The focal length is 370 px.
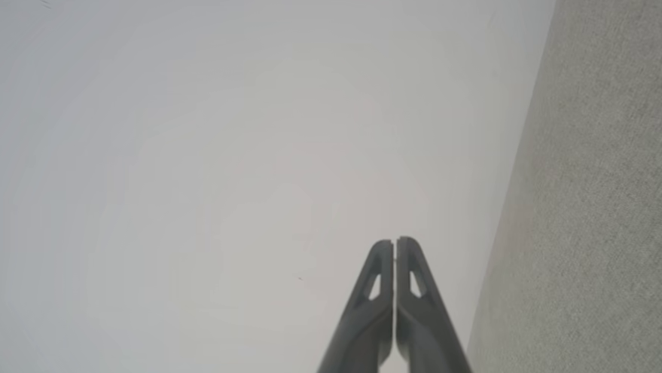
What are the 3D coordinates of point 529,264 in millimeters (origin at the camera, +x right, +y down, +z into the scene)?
(181, 72, 316)

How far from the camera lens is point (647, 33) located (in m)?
0.168

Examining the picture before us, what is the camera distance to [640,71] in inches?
6.80

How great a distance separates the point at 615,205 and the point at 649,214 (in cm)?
2.8

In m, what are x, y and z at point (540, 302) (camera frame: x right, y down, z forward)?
(0.174, 0.097, 0.285)

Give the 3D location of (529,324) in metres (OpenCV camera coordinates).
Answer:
(0.177, 0.124, 0.307)

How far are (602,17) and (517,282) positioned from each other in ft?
0.802

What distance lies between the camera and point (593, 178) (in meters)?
0.213

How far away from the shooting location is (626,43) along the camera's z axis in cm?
18.6

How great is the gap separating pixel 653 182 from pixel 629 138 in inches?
1.27

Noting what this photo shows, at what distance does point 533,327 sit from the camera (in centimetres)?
30.0

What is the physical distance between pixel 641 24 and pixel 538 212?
6.56 inches

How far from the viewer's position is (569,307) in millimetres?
236

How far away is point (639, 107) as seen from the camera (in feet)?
0.566

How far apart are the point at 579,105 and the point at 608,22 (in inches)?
2.20

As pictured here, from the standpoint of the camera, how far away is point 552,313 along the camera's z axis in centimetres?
26.2

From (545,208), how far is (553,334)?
0.099m

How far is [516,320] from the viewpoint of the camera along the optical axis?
13.54 inches
